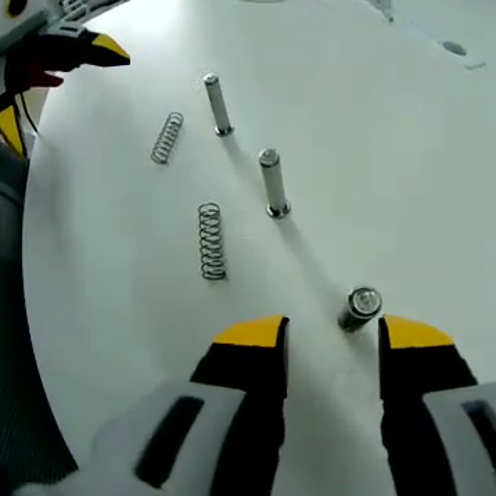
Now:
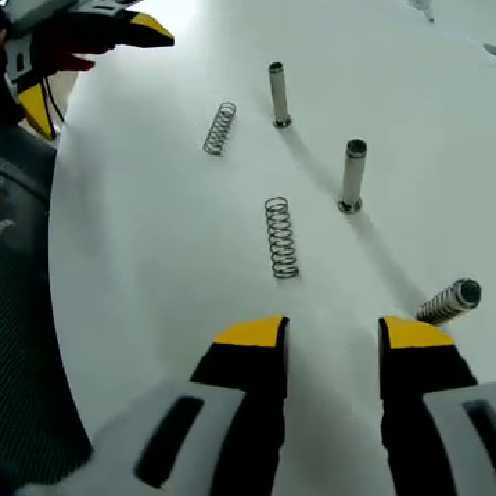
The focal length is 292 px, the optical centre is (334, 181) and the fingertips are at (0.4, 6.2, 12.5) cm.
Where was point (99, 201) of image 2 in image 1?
[66, 209]
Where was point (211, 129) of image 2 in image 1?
[159, 139]
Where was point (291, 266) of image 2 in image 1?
[219, 268]
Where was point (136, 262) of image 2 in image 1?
[95, 265]
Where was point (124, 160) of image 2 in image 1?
[87, 168]
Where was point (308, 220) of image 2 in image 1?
[239, 225]
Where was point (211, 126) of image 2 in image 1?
[159, 136]
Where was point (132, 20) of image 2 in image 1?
[93, 41]
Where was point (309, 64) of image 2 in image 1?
[269, 66]
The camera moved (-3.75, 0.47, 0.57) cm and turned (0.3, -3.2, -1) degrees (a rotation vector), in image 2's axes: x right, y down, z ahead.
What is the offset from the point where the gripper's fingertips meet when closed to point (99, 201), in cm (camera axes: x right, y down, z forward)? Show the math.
Match in image 1: (66, 209)
Lens distortion: too large to triangulate
Depth ≈ 18.9 cm
Right of the camera ≈ -20.1 cm
Down from the camera ≈ 1.7 cm
From the fingertips = (right, down, depth) − fingertips = (-20.1, 1.7, 18.9) − (0.4, 6.2, 12.5) = (-20.5, -4.5, 6.4) cm
Between the fingers? no
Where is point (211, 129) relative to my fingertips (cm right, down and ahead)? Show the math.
Match in image 1: (159, 139)
Lens distortion: too large to triangulate
Depth ≈ 22.2 cm
Right of the camera ≈ -10.1 cm
Down from the camera ≈ -4.3 cm
From the fingertips = (right, down, depth) − fingertips = (-10.1, -4.3, 22.2) − (0.4, 6.2, 12.5) = (-10.5, -10.5, 9.7) cm
Between the fingers? no
